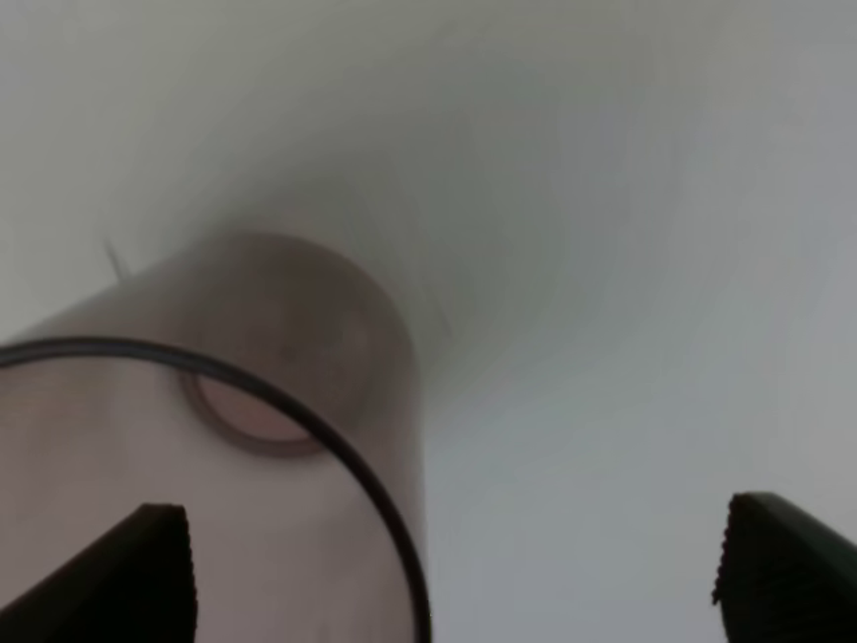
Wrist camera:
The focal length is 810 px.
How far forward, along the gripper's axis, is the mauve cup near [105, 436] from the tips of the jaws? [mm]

56

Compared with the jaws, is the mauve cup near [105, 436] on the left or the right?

left

